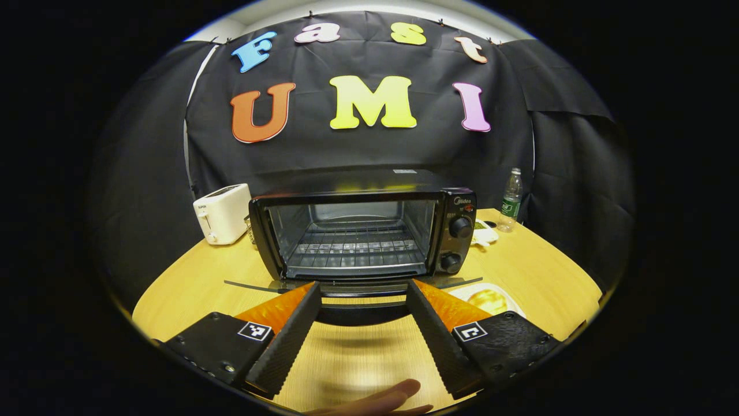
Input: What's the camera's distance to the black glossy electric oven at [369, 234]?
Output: 410 millimeters
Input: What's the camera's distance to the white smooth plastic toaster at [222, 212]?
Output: 373 millimeters
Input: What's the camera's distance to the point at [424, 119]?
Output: 594 millimeters
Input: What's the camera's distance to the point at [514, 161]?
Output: 660 millimeters
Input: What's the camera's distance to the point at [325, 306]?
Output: 140 millimeters
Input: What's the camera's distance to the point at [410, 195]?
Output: 224 millimeters
